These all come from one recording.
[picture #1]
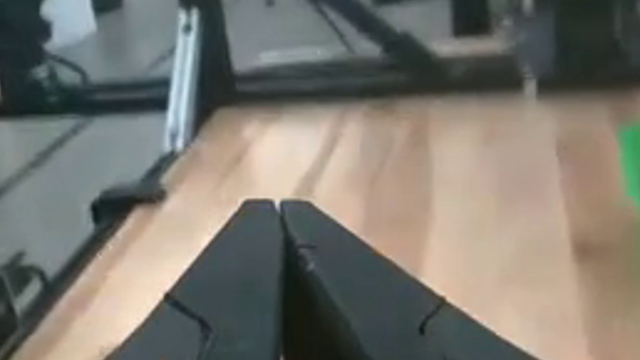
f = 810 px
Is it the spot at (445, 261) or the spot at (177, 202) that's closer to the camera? spot at (445, 261)
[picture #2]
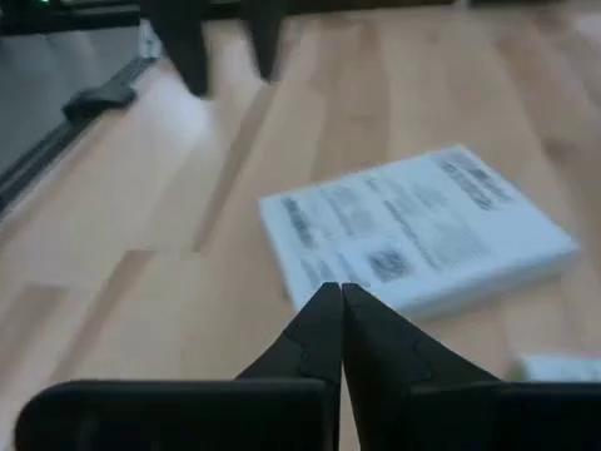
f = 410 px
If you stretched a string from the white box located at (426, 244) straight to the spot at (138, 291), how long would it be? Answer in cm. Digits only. 13.4
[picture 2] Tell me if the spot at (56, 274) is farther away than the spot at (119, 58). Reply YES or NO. NO
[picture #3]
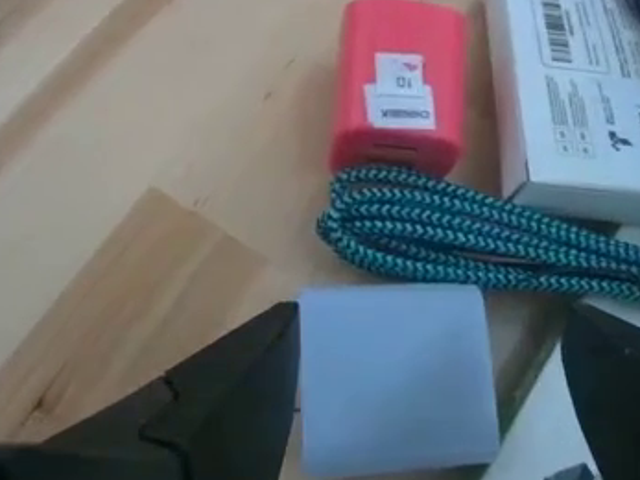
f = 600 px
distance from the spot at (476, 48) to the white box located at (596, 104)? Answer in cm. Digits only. 4.8
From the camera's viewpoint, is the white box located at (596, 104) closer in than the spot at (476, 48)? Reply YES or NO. YES
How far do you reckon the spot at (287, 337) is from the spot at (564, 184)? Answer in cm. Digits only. 8.7
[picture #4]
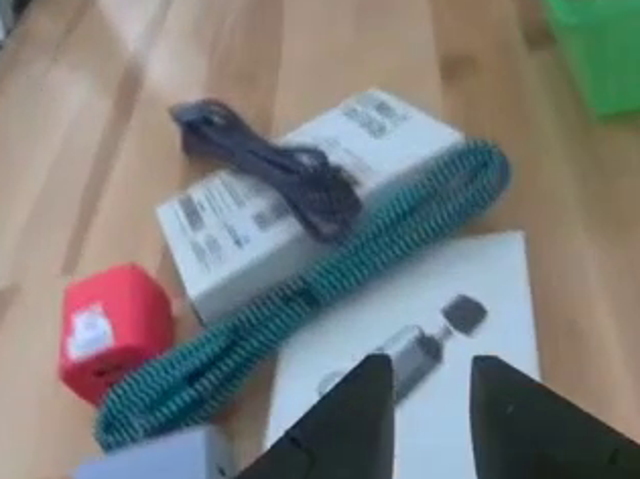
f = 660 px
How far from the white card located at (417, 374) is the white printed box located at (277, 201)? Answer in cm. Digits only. 9.1
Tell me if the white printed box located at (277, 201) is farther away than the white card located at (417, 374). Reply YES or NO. YES
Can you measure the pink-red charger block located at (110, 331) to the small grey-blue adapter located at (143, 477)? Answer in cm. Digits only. 5.7
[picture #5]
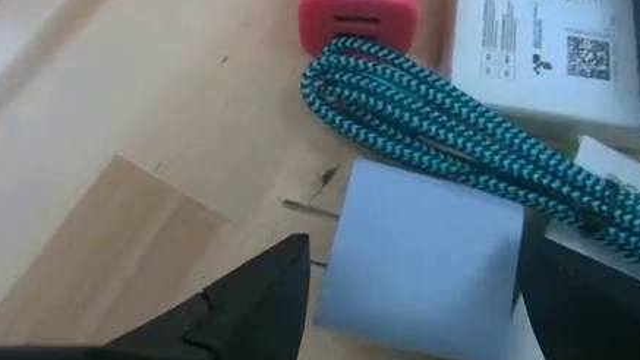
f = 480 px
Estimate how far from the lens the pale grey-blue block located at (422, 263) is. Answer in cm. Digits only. 11.1
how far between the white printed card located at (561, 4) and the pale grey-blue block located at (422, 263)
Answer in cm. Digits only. 8.3
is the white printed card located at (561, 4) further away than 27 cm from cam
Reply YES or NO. NO
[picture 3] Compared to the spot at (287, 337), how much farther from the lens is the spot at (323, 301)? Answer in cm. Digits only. 4.2
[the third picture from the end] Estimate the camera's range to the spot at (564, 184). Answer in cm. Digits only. 14.3
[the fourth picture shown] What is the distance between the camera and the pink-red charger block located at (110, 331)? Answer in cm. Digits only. 23.3
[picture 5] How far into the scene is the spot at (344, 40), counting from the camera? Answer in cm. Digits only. 13.0
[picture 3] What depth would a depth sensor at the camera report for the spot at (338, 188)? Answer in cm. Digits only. 15.6
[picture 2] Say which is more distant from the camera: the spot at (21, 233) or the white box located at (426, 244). spot at (21, 233)
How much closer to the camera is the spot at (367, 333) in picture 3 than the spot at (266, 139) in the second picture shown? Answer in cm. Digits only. 14.6
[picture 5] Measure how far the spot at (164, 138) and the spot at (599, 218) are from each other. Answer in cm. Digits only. 11.7
